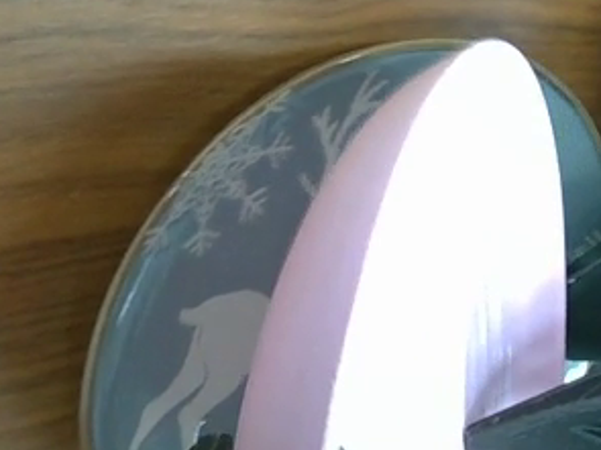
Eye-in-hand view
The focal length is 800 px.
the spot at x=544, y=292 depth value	25.5 cm
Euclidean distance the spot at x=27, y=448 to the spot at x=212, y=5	13.6 cm
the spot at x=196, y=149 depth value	22.5 cm
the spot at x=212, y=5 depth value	21.5 cm
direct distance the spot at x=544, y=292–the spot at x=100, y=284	13.9 cm
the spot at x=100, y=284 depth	22.3 cm
